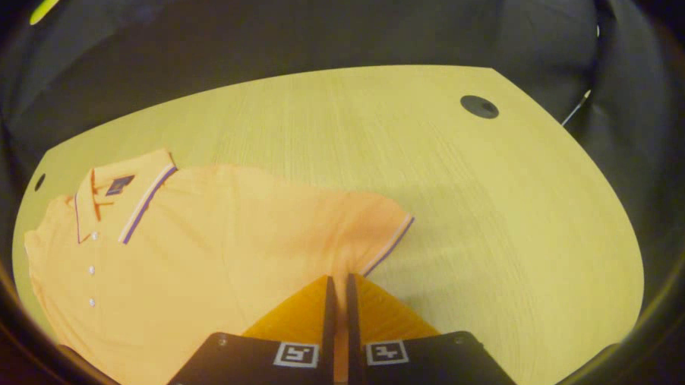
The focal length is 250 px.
In this image, the depth of the surface at (350, 69) is roughly 32.7cm.
Straight-line distance, the surface at (241, 64) to the surface at (353, 156): 26.8cm.
From the lens, the surface at (241, 64) is about 30.3cm away.
The distance between the lens and the surface at (359, 247) is 16.1cm.
